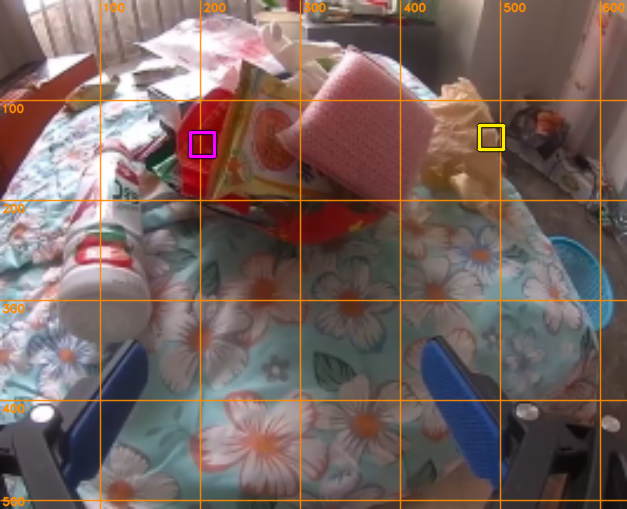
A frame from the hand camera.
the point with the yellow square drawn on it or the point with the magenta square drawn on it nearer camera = point with the magenta square drawn on it
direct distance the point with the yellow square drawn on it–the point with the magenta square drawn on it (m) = 0.231
